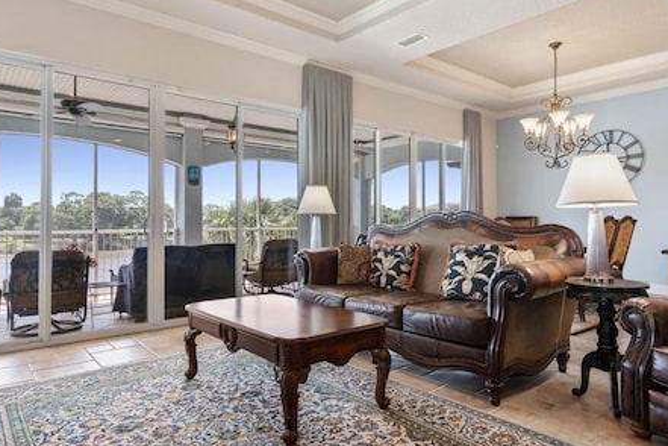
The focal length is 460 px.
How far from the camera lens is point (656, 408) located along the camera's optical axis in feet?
6.88

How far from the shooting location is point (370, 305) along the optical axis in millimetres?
3243

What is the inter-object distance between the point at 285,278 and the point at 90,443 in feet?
10.4

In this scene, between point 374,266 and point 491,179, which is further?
point 491,179

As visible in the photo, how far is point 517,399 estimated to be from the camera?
2678 millimetres

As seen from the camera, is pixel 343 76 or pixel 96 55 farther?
pixel 343 76

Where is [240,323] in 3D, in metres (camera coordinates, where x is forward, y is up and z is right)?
(2.40, -0.52, -0.49)

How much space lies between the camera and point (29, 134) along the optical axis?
145 inches

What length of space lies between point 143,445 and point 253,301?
1.14 m

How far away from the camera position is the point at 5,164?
3.58 metres

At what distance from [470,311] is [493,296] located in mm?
181

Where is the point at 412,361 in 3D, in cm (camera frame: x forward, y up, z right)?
(301, -89, 50)

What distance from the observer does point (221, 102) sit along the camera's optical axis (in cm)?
472

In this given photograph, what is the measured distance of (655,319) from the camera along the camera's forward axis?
7.04 ft

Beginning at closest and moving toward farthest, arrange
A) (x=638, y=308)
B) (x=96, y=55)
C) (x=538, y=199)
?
(x=638, y=308) → (x=96, y=55) → (x=538, y=199)

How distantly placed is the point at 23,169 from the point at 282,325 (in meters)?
2.77

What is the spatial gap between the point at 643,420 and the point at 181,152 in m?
4.08

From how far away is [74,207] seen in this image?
3910 millimetres

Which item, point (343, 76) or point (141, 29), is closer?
point (141, 29)

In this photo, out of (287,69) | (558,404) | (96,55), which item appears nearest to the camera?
(558,404)

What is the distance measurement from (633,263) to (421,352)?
502cm

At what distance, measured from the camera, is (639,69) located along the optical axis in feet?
19.6

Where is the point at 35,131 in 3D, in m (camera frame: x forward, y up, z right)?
(3.71, 0.75, -2.46)
